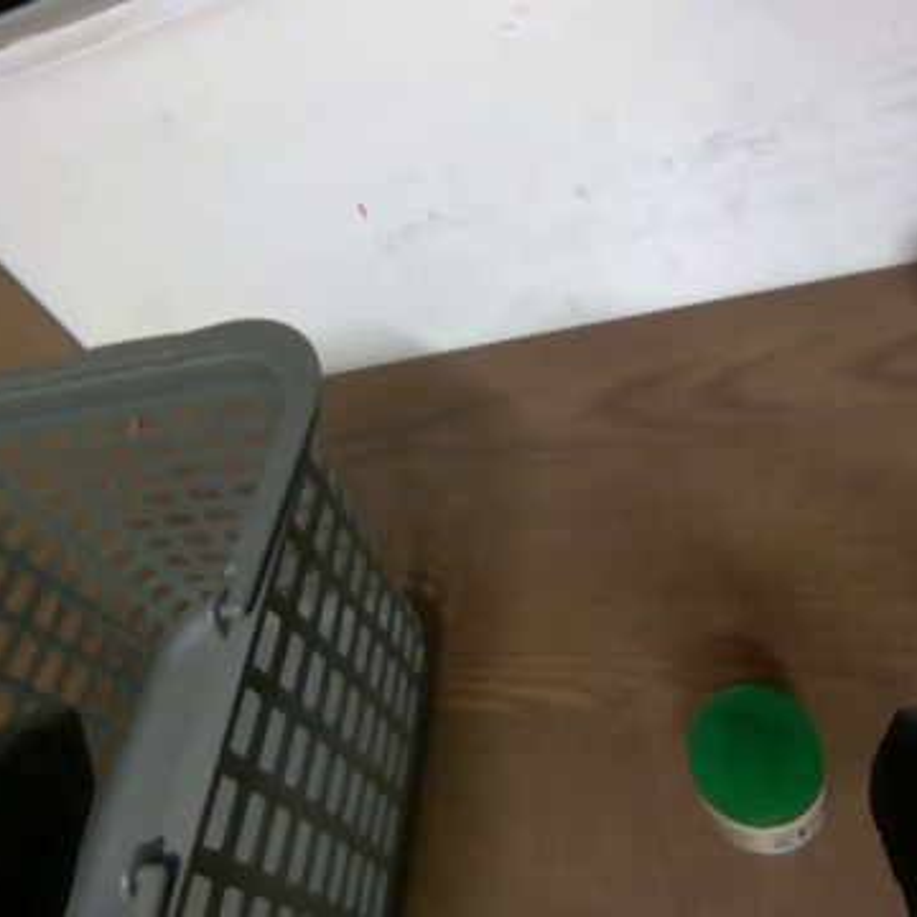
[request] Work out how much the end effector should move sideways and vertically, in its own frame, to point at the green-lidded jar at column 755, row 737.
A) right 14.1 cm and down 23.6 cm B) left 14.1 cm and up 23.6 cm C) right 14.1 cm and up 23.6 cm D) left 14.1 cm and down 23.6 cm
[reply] A
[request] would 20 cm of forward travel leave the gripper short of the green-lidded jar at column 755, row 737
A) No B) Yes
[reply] B
